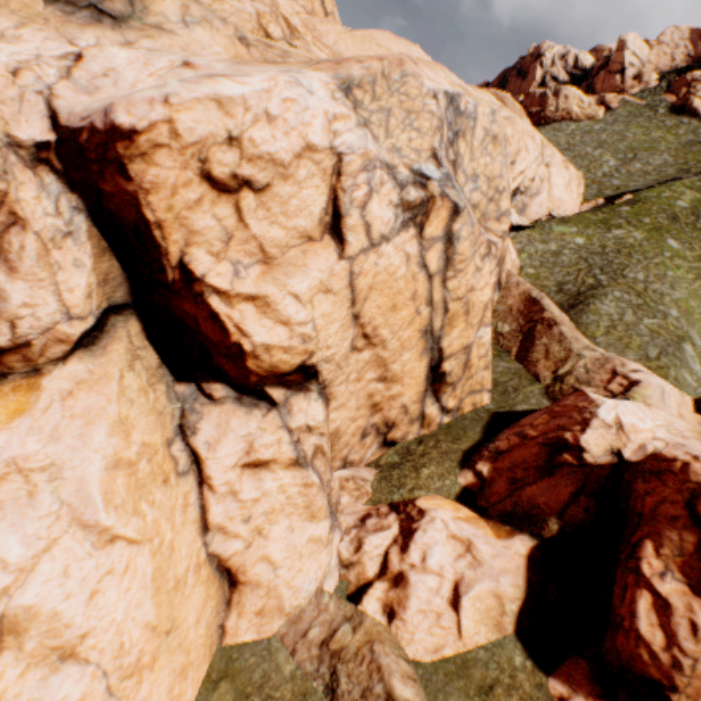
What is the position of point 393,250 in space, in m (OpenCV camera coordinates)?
(1.55, -3.52, 17.64)

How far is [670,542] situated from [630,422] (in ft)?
20.3

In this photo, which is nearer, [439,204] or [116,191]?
[116,191]

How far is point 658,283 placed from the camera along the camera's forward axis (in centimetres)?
3283

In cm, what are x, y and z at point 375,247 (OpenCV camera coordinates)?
(90, -351, 1707)

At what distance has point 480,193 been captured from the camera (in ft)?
72.2

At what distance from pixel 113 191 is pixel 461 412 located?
1800 cm

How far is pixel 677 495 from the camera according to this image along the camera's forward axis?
51.1ft

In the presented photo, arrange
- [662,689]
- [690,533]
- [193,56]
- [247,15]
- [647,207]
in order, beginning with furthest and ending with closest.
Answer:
[647,207]
[247,15]
[193,56]
[690,533]
[662,689]

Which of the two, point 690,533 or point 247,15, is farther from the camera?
point 247,15

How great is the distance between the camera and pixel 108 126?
13036 mm

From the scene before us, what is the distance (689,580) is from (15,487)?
1823 cm

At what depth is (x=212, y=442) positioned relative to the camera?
1654cm

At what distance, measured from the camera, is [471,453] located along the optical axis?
2283cm

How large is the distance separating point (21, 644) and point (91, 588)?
1.58 metres

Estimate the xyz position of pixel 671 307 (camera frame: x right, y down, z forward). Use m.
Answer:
(20.61, -2.78, 31.37)

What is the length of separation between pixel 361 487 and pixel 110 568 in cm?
1015

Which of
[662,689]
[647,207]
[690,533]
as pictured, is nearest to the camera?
[662,689]

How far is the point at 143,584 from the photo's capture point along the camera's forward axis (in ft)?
44.8

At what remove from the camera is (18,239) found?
13714 millimetres

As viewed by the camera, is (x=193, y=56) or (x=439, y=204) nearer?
(x=439, y=204)

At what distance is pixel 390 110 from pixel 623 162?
55.2 meters

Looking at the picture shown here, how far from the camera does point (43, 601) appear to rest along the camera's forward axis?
476 inches
